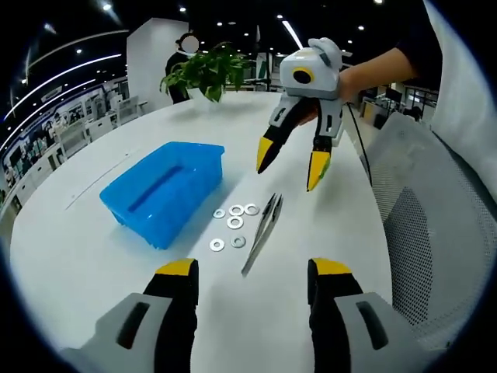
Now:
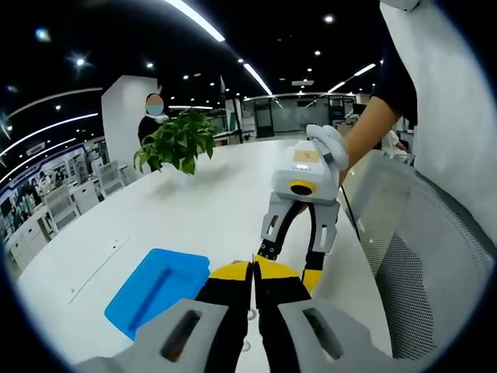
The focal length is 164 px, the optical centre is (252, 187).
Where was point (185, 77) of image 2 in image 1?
[219, 24]
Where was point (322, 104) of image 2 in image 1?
hidden
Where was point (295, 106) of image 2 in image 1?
hidden
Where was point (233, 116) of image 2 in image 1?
[264, 65]
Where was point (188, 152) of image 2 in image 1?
[216, 81]
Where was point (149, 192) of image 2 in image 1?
[169, 117]
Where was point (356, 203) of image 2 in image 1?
[371, 151]
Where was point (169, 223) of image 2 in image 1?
[187, 136]
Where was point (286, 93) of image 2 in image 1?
hidden
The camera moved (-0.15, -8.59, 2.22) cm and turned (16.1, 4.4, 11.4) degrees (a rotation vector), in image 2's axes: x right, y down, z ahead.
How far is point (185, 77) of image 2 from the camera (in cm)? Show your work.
Same point in image 1: (219, 24)
Lens distortion: too large to triangulate
Depth ≈ 337.2 cm
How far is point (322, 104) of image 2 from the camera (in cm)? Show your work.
Same point in image 1: hidden, so can't triangulate
Depth ≈ 485.9 cm
